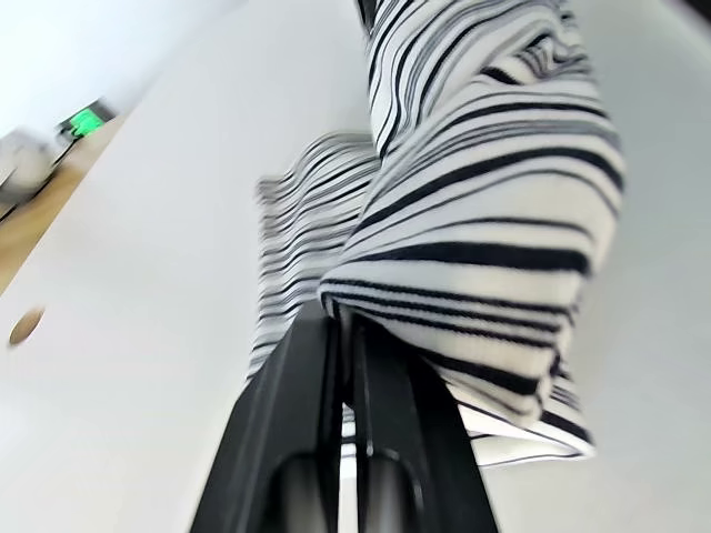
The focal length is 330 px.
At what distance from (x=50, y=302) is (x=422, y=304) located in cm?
41.6

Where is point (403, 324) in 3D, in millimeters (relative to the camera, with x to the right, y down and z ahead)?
(10, 8, 71)

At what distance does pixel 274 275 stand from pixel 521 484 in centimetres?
16.3

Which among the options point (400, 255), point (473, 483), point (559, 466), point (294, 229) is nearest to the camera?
point (473, 483)

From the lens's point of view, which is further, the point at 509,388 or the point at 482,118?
the point at 482,118

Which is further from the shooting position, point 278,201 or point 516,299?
point 278,201

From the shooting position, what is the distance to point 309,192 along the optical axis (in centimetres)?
23.3

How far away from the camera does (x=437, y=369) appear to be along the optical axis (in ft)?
0.22

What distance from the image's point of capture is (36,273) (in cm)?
38.8

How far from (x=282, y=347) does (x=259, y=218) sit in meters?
0.20

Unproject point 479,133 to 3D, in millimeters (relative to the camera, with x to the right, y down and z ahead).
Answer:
(31, -39, 86)

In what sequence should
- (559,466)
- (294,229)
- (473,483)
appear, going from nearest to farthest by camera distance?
(473,483), (559,466), (294,229)

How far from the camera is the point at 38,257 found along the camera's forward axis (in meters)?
0.41

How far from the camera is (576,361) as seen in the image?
133 millimetres

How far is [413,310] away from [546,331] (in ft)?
0.08

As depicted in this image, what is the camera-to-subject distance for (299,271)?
0.657 feet

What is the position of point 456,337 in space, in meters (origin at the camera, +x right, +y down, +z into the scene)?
(0.020, 0.010, 0.067)

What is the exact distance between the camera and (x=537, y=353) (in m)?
0.07

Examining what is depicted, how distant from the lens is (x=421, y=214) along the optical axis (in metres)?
0.08

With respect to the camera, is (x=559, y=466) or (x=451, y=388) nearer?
(x=451, y=388)

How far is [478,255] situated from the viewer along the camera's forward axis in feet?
0.22

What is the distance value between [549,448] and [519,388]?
7.0 cm

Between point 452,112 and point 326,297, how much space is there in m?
0.07
